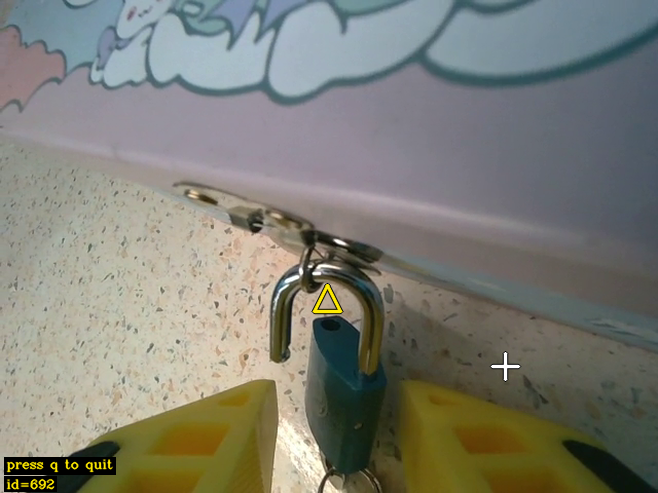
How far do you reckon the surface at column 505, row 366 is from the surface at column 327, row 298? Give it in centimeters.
about 5.0 cm
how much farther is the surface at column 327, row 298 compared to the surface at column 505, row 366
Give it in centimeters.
about 2.8 cm
